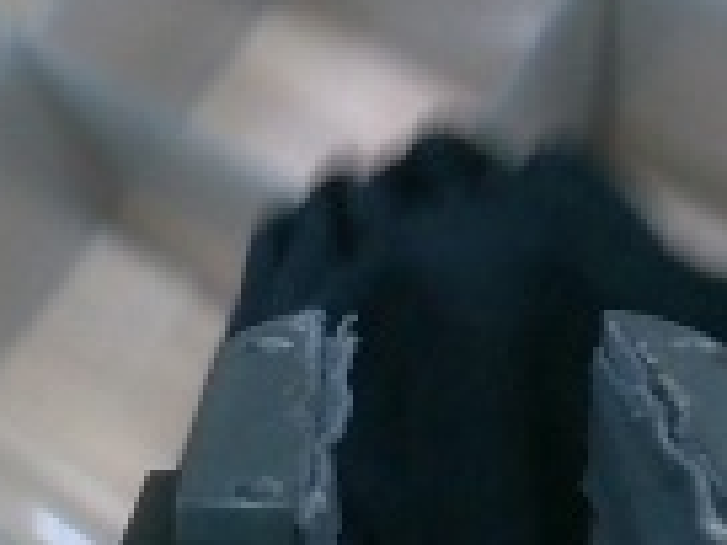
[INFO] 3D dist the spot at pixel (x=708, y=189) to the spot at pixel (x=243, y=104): 91 millimetres.
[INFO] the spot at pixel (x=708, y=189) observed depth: 207 millimetres.
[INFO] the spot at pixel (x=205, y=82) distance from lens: 235 millimetres.
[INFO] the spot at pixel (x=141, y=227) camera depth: 227 millimetres.
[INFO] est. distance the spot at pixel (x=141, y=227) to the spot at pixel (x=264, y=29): 49 millimetres.
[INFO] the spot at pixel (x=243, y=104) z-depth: 235 millimetres.
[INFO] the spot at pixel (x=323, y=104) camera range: 231 millimetres.
